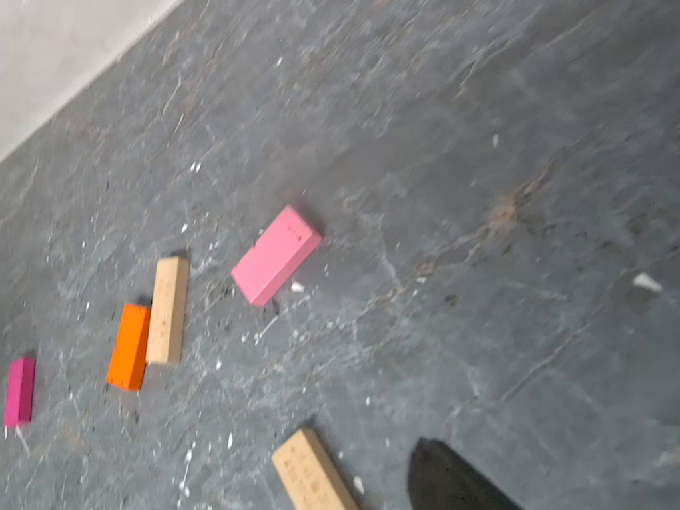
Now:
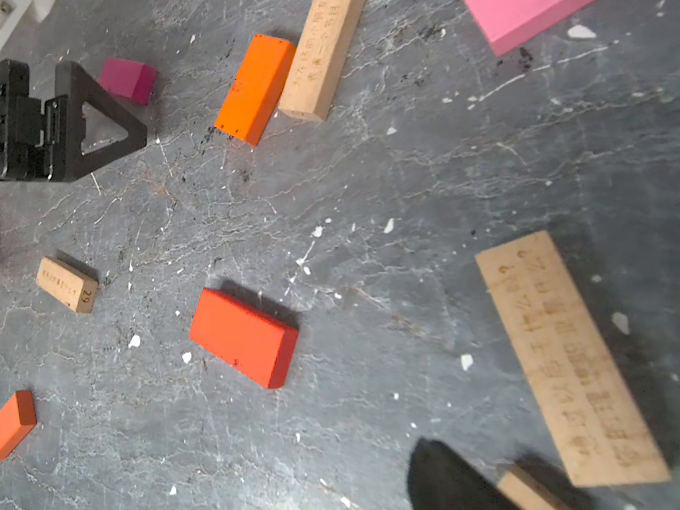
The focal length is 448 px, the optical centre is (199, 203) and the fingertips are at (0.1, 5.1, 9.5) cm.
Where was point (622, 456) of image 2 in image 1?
out of view
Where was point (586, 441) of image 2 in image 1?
out of view
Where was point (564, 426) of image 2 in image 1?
out of view
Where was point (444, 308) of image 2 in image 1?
[272, 501]
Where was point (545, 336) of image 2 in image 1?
out of view
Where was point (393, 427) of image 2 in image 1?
out of view
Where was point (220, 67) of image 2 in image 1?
[108, 327]
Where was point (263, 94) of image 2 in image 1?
[135, 349]
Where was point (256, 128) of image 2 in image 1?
[135, 377]
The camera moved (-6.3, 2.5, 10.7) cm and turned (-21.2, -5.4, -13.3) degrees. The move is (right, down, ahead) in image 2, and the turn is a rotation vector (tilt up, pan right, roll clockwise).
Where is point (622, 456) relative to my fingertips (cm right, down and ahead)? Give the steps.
In image 1: out of view, so can't triangulate
Depth ~ 13.8 cm
Right of the camera ~ 13.1 cm
Down from the camera ~ 7.3 cm
From the fingertips = (right, down, depth) - fingertips = (13.1, 7.3, 13.8) - (0.1, 5.1, 9.5) = (13.0, 2.2, 4.3) cm
Between the fingers? no
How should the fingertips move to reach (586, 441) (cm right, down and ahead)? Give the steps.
In image 1: out of view, so can't triangulate
Depth ~ 14.4 cm
Right of the camera ~ 12.5 cm
Down from the camera ~ 7.1 cm
From the fingertips = (right, down, depth) - fingertips = (12.5, 7.1, 14.4) - (0.1, 5.1, 9.5) = (12.4, 2.0, 4.9) cm
Between the fingers? no
